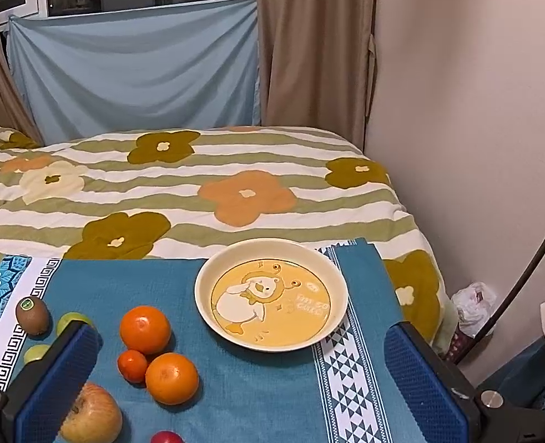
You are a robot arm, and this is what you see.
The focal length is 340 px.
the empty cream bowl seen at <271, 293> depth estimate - 47 cm
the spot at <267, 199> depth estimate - 101 cm
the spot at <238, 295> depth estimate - 46 cm
